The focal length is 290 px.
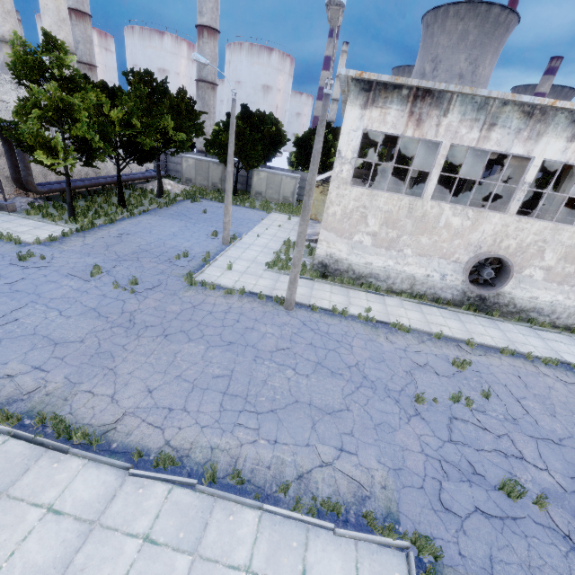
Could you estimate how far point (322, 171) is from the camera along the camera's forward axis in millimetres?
36625

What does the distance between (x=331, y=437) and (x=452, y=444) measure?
141 inches

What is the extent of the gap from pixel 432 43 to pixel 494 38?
14661mm

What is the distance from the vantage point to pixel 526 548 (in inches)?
245

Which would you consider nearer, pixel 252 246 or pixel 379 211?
pixel 379 211

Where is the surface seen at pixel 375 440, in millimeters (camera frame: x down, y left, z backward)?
(4260, -2436, -7996)

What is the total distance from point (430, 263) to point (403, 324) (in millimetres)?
4488

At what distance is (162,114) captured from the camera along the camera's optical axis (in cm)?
2314

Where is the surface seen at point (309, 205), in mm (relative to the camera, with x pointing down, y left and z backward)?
(-3226, -864, -11281)

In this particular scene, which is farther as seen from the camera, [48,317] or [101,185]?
[101,185]

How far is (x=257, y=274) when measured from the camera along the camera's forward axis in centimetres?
1636

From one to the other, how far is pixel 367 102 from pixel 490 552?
622 inches

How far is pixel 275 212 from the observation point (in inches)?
1204

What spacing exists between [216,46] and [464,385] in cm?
9147

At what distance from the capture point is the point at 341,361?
35.3 ft

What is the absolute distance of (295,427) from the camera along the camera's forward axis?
26.2 ft

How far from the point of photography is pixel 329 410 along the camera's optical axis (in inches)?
342

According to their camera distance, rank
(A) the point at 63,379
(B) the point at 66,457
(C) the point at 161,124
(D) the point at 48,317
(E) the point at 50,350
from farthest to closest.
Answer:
(C) the point at 161,124 > (D) the point at 48,317 > (E) the point at 50,350 > (A) the point at 63,379 > (B) the point at 66,457

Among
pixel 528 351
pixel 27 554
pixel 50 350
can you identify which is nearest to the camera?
pixel 27 554

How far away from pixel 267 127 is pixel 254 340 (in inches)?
1329

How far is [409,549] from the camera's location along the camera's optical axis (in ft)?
19.3

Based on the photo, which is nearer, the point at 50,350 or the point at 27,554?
the point at 27,554

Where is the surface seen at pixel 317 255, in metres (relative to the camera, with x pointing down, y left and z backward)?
(-1.86, -1.76, -16.78)
